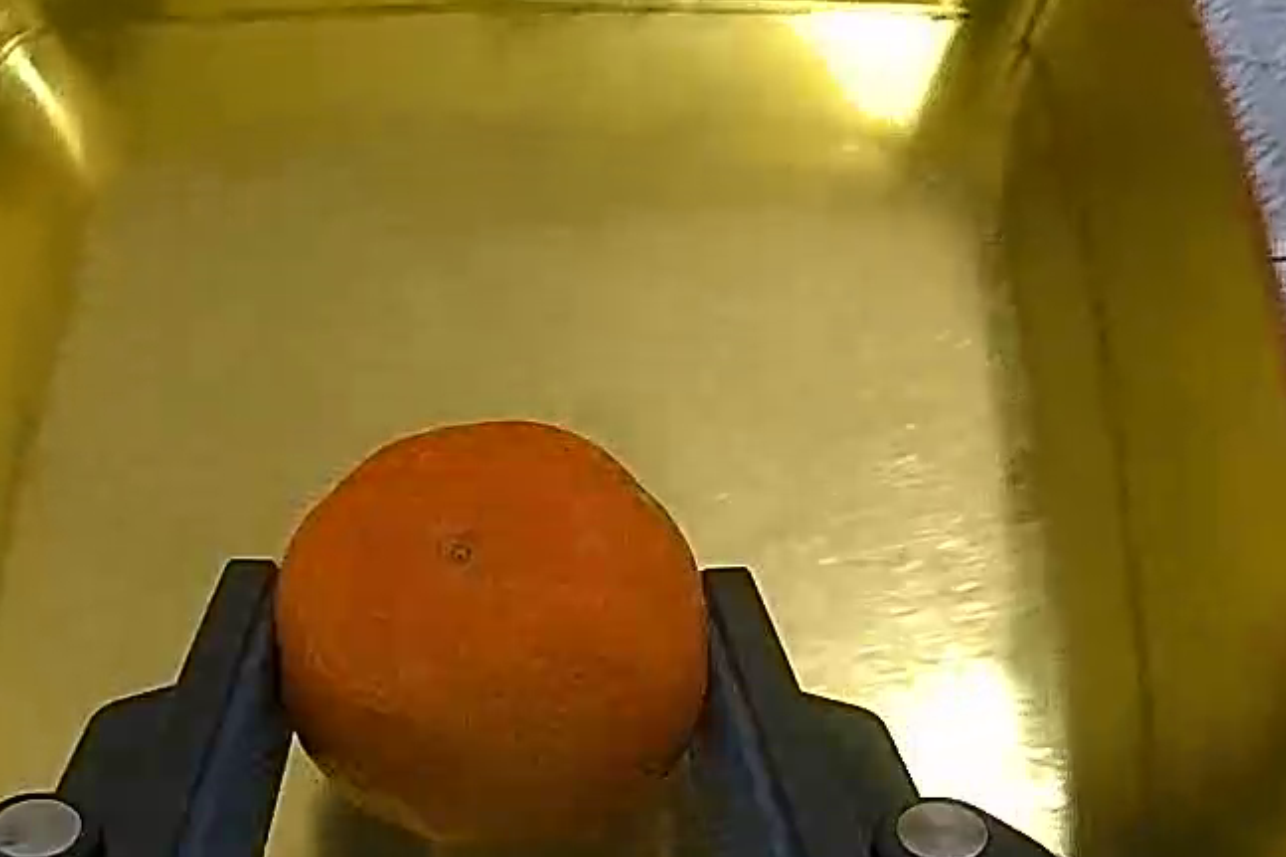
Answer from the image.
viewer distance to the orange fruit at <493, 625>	0.10 metres.
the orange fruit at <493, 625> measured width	0.04 metres.
